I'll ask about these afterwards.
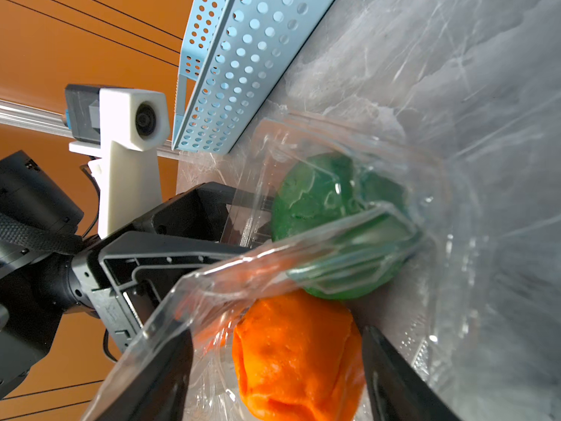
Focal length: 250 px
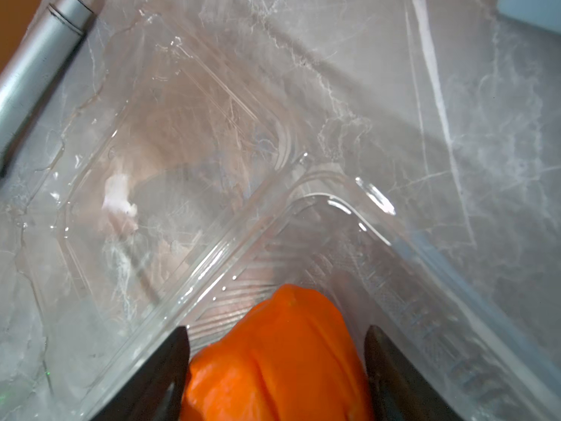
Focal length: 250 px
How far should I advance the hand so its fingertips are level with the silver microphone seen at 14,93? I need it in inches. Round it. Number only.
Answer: 8
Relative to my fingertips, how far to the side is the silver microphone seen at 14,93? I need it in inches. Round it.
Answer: left: 10
